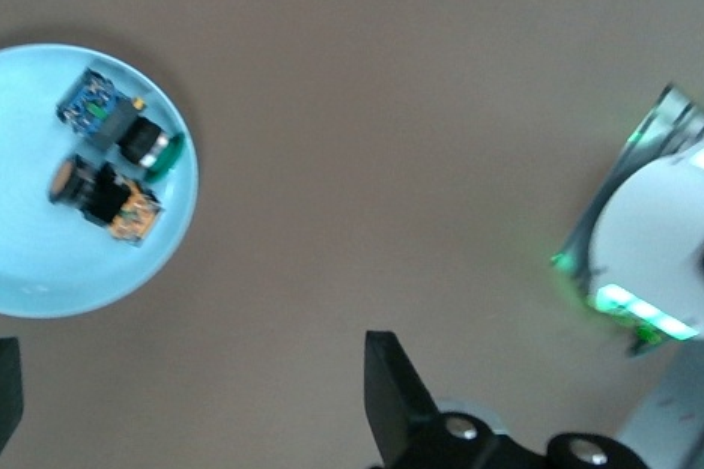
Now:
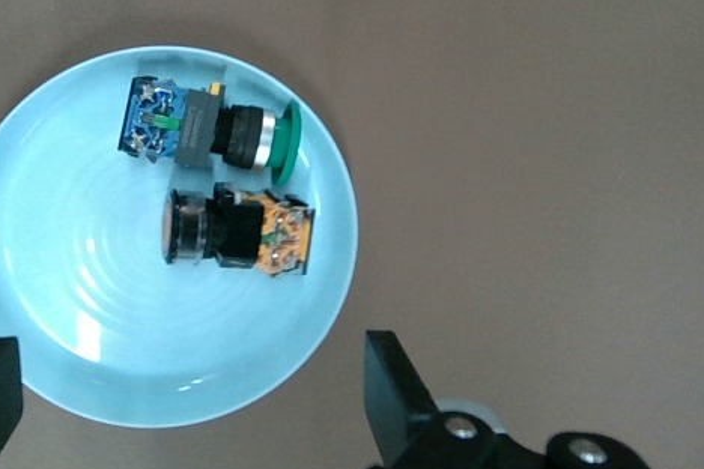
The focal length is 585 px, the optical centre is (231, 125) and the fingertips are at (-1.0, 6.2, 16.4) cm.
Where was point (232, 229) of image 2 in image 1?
[104, 198]
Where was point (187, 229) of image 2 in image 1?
[75, 185]
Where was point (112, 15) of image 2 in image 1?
[88, 17]
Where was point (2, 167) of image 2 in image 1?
out of view
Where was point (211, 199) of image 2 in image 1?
[99, 171]
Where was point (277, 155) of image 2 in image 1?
[157, 164]
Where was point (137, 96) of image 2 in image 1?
[86, 86]
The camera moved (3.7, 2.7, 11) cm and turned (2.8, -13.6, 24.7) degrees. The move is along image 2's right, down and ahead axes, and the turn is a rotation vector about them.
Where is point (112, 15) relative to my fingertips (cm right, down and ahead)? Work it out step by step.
Match in image 1: (88, 17)
Lens distortion: small
With the camera's turn undone = (88, 17) rotated by (-2.8, 13.6, -24.7) degrees = (201, 87)
Parallax in x = 201 − 112 = 89 px
Pixels from centre = 201 − 231 = -30 px
Depth = (focal length × move right − pixels from centre × move ahead) / parallax = (585 × 3.7 − (-30) × 11) / 89 = (2164.5 − (-330)) / 89 = 2494.5 / 89 = 28.0 cm
Right of the camera = (x − centre x) × depth / focal length = (112 − 231) × 28.0 / 585 = -5.7 cm
Down from the camera = (y − centre y) × depth / focal length = (15 − 125) × 28.0 / 585 = -5.3 cm
Offset = (right, down, depth) − fingertips = (-5.7, -5.3, 28.0) − (-1.0, 6.2, 16.4) = (-4.7, -11.5, 11.6) cm
Would the fingertips close on that exact spot? no
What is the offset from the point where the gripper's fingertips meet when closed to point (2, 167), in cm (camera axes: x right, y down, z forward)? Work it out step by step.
Match in image 1: out of view, so can't triangulate
Estimated depth ≈ 26.7 cm
Right of the camera = (x − centre x) × depth / focal length = (2 − 231) × 26.7 / 585 = -10.5 cm
Down from the camera = (y − centre y) × depth / focal length = (167 − 125) × 26.7 / 585 = 1.9 cm
Offset = (right, down, depth) − fingertips = (-10.5, 1.9, 26.7) − (-1.0, 6.2, 16.4) = (-9.5, -4.3, 10.3) cm
Would the fingertips close on that exact spot? no
